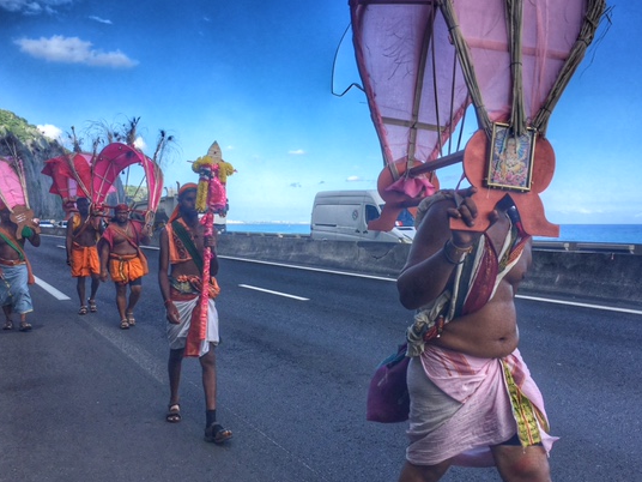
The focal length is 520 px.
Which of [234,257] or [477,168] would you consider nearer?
[477,168]

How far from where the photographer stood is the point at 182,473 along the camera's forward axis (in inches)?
130

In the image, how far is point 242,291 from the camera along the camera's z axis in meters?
10.9

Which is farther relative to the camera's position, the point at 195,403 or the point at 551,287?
the point at 551,287

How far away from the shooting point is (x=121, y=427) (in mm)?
4017

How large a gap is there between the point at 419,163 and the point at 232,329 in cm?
554

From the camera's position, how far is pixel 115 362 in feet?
19.0

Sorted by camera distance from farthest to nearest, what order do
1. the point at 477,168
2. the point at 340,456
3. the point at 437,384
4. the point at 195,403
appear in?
the point at 195,403 → the point at 340,456 → the point at 437,384 → the point at 477,168

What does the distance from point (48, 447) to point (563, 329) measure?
6.35 m

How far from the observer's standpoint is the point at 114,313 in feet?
28.5

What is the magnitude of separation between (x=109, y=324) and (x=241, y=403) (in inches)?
162

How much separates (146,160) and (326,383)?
385cm

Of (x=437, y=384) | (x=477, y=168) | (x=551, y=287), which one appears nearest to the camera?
(x=477, y=168)

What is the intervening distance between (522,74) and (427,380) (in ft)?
3.89

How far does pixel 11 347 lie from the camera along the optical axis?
6.54m

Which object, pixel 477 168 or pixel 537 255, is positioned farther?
pixel 537 255

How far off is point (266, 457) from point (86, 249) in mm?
6924

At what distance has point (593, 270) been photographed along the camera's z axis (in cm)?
996

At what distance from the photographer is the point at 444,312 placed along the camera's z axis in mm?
2013

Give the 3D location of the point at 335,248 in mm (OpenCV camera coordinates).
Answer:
(461, 251, 16157)

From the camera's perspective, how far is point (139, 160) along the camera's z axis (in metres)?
7.26

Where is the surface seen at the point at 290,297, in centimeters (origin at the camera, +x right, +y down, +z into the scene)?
(-60, 112, 1009)

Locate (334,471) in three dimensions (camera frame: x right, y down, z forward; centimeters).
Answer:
(9, 149, 331)
